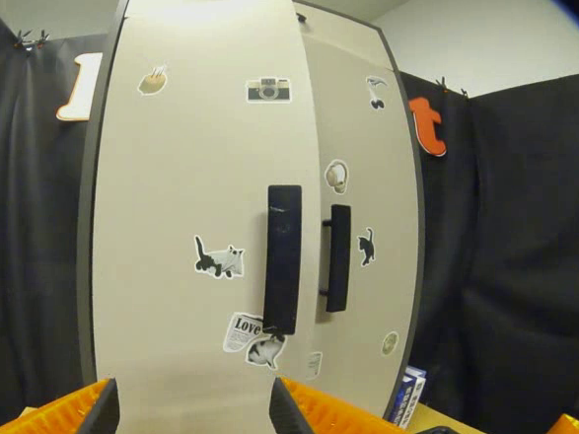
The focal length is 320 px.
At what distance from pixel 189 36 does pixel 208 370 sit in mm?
459

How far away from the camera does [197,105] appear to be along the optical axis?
0.320 m

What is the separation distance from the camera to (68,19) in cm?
74.6

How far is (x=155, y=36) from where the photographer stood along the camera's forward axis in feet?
1.104

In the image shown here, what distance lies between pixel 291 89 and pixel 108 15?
1086 mm

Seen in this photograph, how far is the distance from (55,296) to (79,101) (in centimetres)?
65.5

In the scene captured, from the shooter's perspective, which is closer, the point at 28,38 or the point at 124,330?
the point at 124,330

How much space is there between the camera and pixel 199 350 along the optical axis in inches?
11.21

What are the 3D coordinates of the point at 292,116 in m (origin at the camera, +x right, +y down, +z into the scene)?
(0.008, -0.118, 0.317)

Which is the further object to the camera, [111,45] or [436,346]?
[436,346]

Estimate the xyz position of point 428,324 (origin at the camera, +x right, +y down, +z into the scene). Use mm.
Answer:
(537, 410, 1015)

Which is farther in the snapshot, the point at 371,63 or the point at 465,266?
the point at 465,266

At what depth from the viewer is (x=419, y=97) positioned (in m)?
0.997

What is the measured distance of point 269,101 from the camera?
320mm

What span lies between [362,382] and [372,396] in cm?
4.7

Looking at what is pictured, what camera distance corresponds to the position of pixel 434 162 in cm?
99.7

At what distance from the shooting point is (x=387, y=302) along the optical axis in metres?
0.433

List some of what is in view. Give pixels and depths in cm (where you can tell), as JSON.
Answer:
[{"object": "white shoe cabinet", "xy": [156, 14], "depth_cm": 34.5}, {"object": "black handle", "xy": [283, 260]}]
